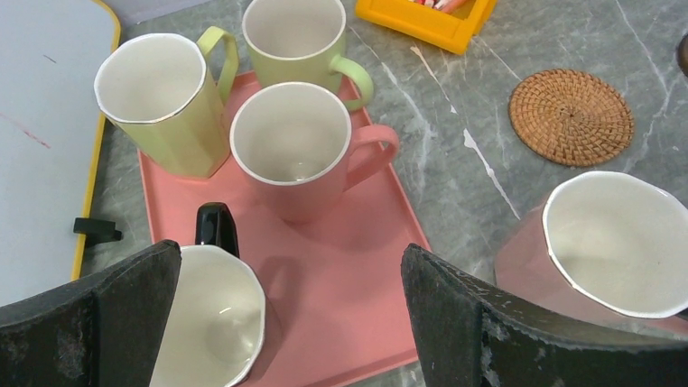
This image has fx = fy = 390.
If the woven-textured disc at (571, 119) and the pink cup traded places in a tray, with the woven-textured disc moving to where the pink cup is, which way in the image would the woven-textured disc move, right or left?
left

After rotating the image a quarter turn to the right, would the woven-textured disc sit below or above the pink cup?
below

